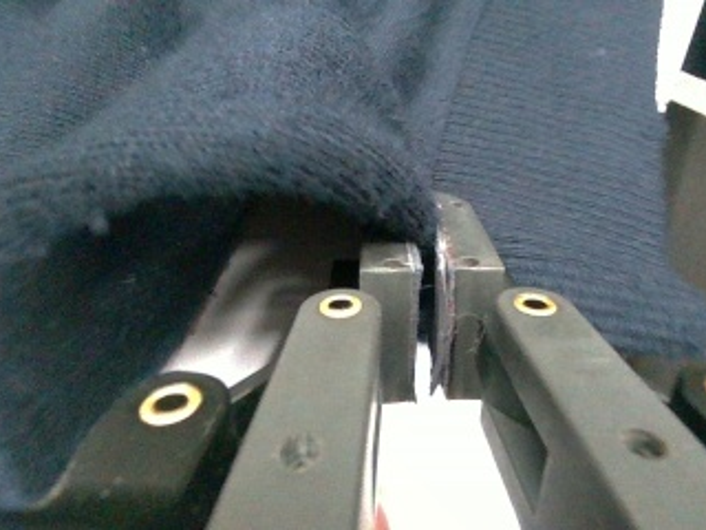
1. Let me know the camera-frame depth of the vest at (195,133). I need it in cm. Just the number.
9.6
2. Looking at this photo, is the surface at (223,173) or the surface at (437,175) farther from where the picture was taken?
surface at (437,175)
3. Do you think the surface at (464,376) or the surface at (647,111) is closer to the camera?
surface at (464,376)
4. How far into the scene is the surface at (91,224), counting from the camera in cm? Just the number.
10.3
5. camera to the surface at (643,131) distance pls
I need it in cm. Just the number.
15.9
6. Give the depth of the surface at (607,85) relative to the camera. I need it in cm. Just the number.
16.6
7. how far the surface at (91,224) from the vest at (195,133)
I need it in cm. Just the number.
3.0
